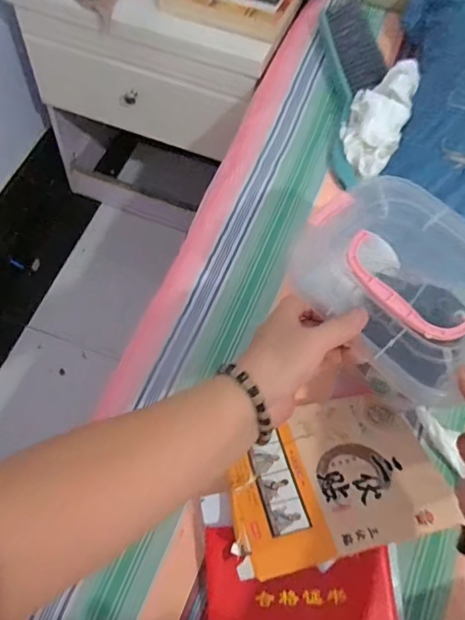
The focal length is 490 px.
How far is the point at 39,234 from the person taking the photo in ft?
3.65

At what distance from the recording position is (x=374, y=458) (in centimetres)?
44.1

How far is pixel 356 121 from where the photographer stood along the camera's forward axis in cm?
65.4

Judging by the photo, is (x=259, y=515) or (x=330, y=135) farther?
(x=330, y=135)

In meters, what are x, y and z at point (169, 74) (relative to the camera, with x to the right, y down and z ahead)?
(-0.108, -0.395, 0.844)

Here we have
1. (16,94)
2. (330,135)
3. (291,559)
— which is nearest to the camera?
(291,559)

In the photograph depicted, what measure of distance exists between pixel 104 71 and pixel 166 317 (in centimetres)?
52.8

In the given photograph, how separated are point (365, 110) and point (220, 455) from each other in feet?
1.70

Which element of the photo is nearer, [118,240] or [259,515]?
[259,515]

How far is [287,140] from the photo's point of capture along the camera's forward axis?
2.249 feet

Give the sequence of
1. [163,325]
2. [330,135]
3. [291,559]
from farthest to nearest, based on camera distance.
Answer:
[330,135], [163,325], [291,559]

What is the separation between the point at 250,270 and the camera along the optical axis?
0.59 metres

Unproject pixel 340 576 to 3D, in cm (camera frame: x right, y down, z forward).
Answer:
(9.3, 22.9, 41.3)

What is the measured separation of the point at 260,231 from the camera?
61.6 cm

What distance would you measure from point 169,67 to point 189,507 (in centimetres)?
70.8

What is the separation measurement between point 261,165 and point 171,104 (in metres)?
0.31

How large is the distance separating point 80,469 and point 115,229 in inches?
36.52

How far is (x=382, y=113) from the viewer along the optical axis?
0.63 m

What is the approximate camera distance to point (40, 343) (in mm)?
1015

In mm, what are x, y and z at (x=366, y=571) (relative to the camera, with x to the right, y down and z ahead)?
(115, 224, 413)

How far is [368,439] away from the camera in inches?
18.06

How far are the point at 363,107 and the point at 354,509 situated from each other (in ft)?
1.62
